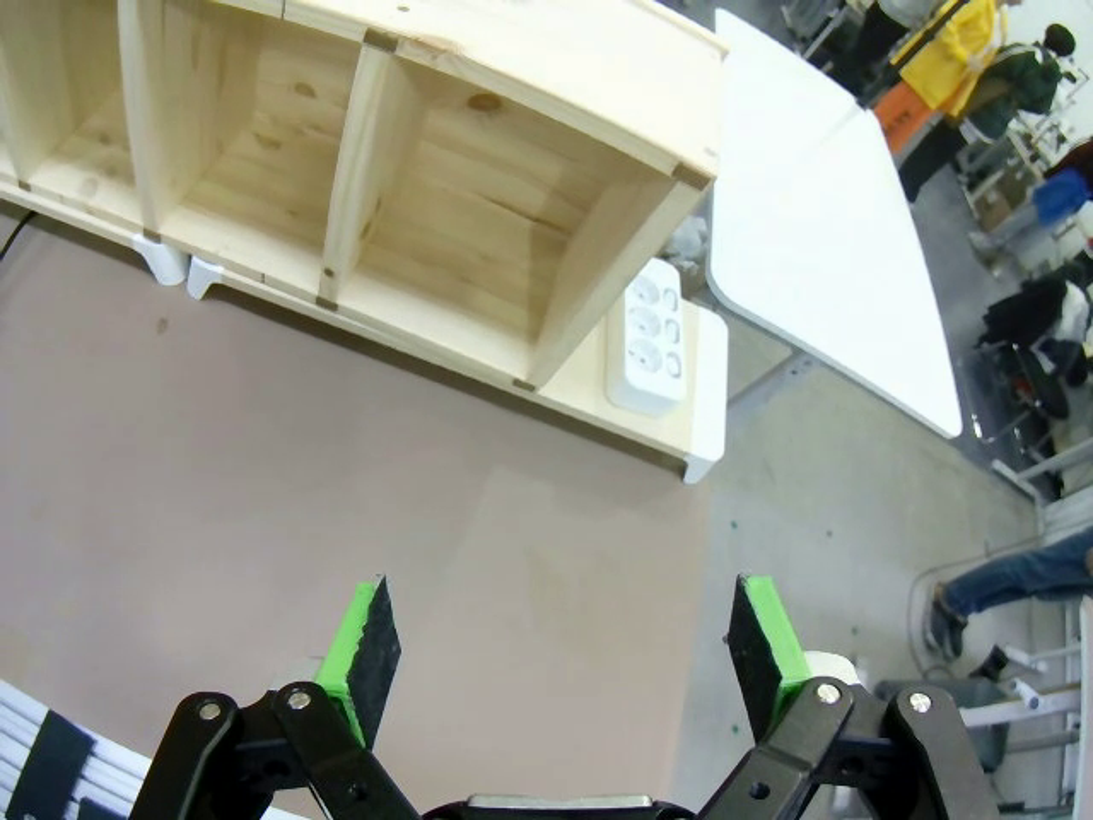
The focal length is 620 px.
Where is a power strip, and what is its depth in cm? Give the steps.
Location: (658, 333)
Opposite edges: (608, 338), (682, 338)
Apparent span = 682 - 608 = 74 px
Real span ≈ 7.6 cm
Depth = focal length * real span / apparent span = 620 * 7.6 / 74 = 63.7 cm
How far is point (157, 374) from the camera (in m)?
0.479
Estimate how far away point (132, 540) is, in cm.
41.8
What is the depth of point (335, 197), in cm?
39.9
